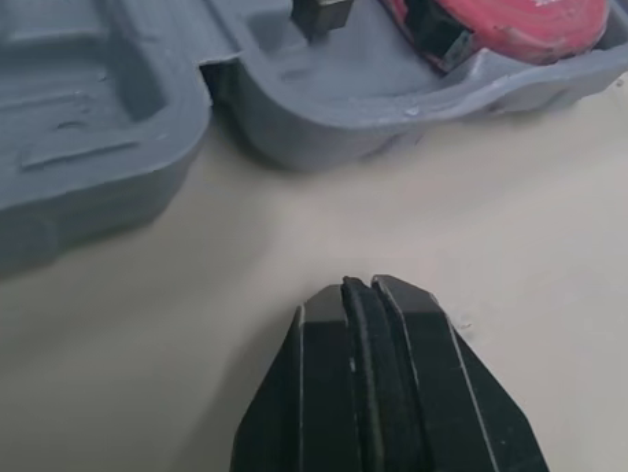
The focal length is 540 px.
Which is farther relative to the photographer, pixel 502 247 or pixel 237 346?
pixel 502 247

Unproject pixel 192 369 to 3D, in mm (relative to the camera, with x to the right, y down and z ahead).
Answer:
(-20, 22, 91)

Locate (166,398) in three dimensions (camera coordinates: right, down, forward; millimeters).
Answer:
(-24, 26, 88)

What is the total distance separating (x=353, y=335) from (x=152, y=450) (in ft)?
0.126

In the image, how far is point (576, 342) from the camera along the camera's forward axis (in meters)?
0.116

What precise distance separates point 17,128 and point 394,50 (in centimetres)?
8.4

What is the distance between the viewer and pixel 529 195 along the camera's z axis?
5.21 inches

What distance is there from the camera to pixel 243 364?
93 millimetres

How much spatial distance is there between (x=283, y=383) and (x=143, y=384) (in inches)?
1.26

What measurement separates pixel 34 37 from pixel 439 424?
0.091m

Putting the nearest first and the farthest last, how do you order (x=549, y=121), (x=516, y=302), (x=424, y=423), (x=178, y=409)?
(x=424, y=423) < (x=178, y=409) < (x=516, y=302) < (x=549, y=121)

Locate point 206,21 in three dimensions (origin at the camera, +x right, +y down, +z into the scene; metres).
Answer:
(-0.020, -0.040, 0.099)

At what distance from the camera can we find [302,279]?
0.335ft

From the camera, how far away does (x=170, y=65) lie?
9.0cm

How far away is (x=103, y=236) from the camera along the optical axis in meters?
0.097

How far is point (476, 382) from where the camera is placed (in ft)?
0.215

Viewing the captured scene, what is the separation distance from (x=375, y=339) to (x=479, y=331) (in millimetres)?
44

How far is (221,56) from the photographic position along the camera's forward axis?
0.095 metres

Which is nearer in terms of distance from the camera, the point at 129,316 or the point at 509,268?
the point at 129,316

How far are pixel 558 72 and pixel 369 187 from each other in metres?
0.053

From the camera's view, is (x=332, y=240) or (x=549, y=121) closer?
(x=332, y=240)

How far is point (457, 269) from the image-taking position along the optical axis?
0.366 ft

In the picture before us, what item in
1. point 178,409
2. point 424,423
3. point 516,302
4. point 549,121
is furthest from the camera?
point 549,121
